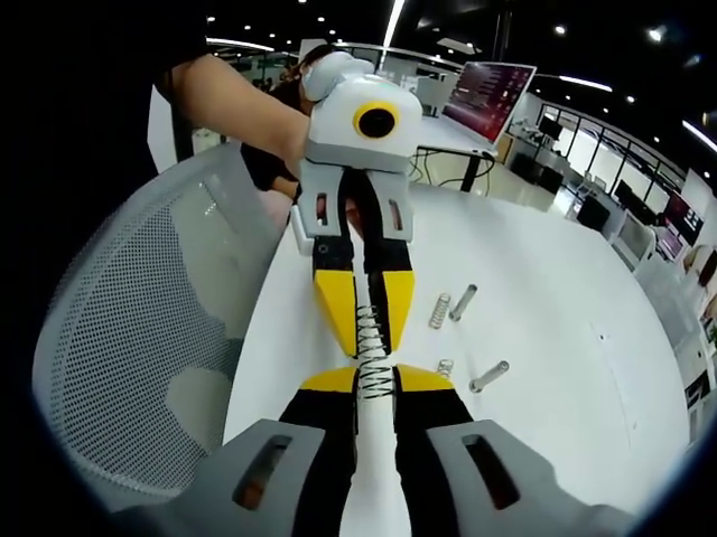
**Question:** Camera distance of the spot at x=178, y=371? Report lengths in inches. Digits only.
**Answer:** 6.3

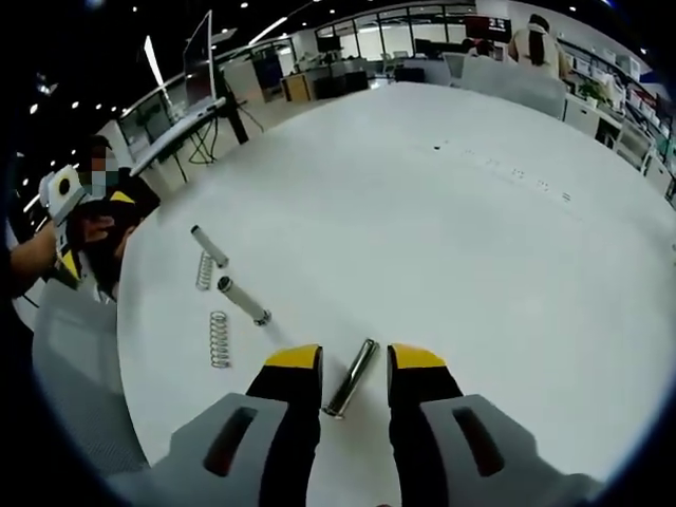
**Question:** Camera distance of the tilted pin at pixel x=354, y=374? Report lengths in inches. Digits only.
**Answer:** 5.1

